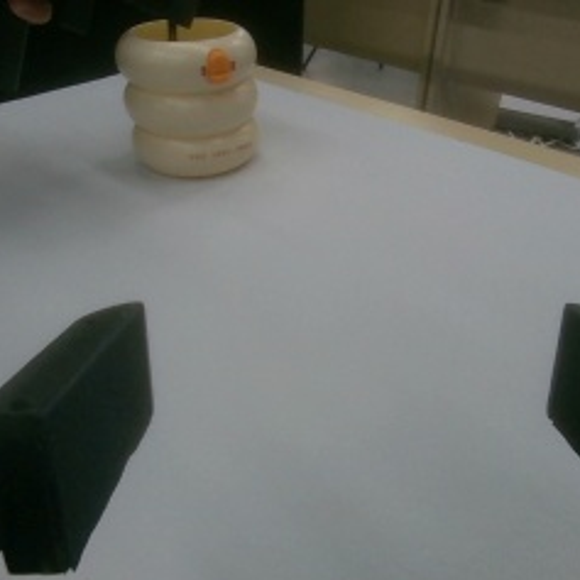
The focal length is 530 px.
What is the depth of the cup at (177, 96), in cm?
39.4
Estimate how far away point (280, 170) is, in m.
0.434
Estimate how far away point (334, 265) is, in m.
0.329
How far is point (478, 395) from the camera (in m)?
0.248
